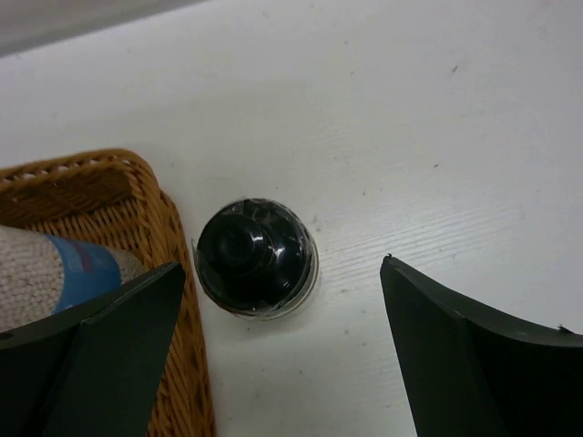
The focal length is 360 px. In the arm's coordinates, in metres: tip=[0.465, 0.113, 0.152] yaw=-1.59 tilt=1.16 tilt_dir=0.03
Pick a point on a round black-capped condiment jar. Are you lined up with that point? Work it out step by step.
Round black-capped condiment jar: pixel (256, 252)
Going straight down, the gripper lands at: (284, 271)
Error right in the image ≈ -0.008 m
Error up in the image ≈ 0.005 m
Image right, in the arm's axes = (cos(yaw), sin(yaw)) = (cos(-1.59), sin(-1.59)) = (-0.019, -1.000)
Image up, in the arm's axes = (-sin(yaw), cos(yaw)) = (1.000, -0.019)
Move = error right × image right + error up × image up = -0.008 × (-0.019, -1.000) + 0.005 × (1.000, -0.019) = (0.005, 0.008) m
Goal = tip + move = (0.465, 0.113) + (0.005, 0.008) = (0.470, 0.121) m
Distance to move = √(0.005² + 0.008²) = 0.009 m
Lined up (within 0.02 m)? 0.009 < 0.02, so yes
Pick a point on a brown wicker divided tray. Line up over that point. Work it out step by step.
Brown wicker divided tray: pixel (100, 196)
Going straight down, the gripper lands at: (284, 271)
Error right in the image ≈ -0.160 m
Error up in the image ≈ 0.077 m
Image right, in the arm's axes = (cos(yaw), sin(yaw)) = (cos(-1.59), sin(-1.59)) = (-0.019, -1.000)
Image up, in the arm's axes = (-sin(yaw), cos(yaw)) = (1.000, -0.019)
Move = error right × image right + error up × image up = -0.160 × (-0.019, -1.000) + 0.077 × (1.000, -0.019) = (0.080, 0.159) m
Goal = tip + move = (0.465, 0.113) + (0.080, 0.159) = (0.545, 0.272) m
Distance to move = √(0.080² + 0.159²) = 0.178 m
Lined up to begin with (within 0.02 m)? 0.178 ≥ 0.02, so no
